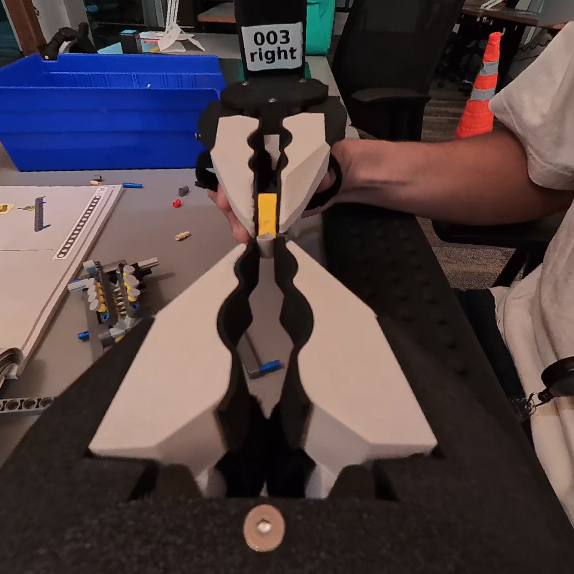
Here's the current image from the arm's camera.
1. Pixel (142, 306) is how far from the camera? Reply in plain English.
The z-distance from the camera to pixel (142, 306) is 27.7 cm.
2. camera-to-pixel (9, 77) minus camera-to-pixel (398, 213)? Reply in plain English.
Depth-wise, pixel (9, 77) exceeds pixel (398, 213) by 9.2 cm.
3. What's the range from the camera to pixel (394, 348)? Reply in plain English.
Seen from the camera, pixel (394, 348) lies at a depth of 8.8 cm.
4. How far does pixel (468, 18) lie from the point of view of this shot? Reply in plain English.
The camera depth at pixel (468, 18) is 392.6 cm.
5. So how far away from us is pixel (267, 390) in this picture? Reply in plain English.
As far as I can tell, pixel (267, 390) is 22.8 cm from the camera.
6. Could you estimate how far pixel (503, 345) is from the camera? Reply in plain English.
Pixel (503, 345) sits 31.9 cm from the camera.
7. In three-dimensional space, how far apart are pixel (394, 348) and pixel (9, 77)? Reply in plain English.
The distance of pixel (394, 348) from pixel (9, 77) is about 61.1 cm.
